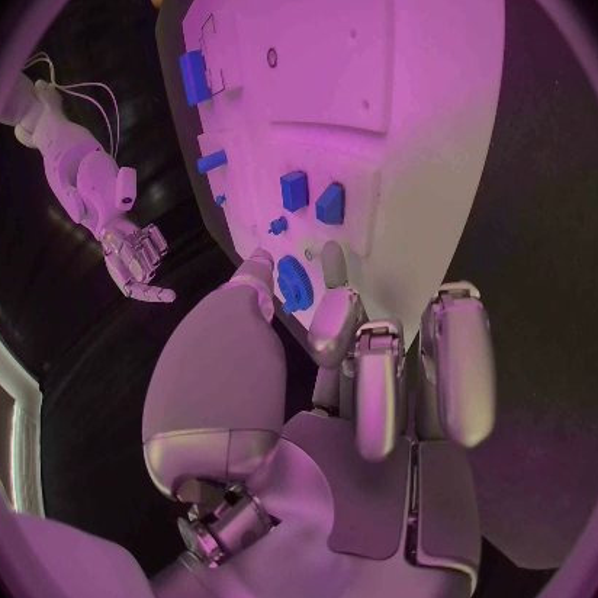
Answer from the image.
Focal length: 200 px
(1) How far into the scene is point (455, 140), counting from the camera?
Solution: About 5.9 cm.
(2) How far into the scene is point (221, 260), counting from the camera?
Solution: About 95.3 cm.
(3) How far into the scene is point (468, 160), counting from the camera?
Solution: About 5.9 cm.
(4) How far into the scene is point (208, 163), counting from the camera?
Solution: About 21.1 cm.
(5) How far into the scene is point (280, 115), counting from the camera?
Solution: About 12.5 cm.
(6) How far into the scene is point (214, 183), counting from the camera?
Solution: About 30.8 cm.
